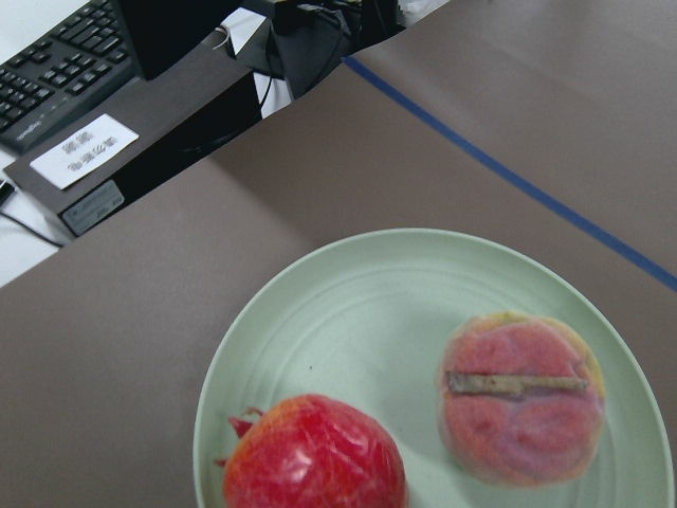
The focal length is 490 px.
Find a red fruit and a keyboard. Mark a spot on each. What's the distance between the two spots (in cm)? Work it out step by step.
Red fruit: pixel (313, 460), depth ≈ 18.5 cm
Keyboard: pixel (63, 75), depth ≈ 54.9 cm
Offset across the image ≈ 41.0 cm
Depth offset = 54.9 − 18.5 = 36.4 cm
Total distance = √(offset across the image² + depth offset²) = √(41.0² + 36.4²) = 54.8 cm
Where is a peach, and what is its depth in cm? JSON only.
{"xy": [525, 398], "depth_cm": 20.4}
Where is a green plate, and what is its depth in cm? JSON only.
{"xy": [317, 307], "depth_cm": 29.2}
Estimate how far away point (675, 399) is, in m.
0.274
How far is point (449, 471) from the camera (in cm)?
25.1
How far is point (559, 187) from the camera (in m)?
0.356
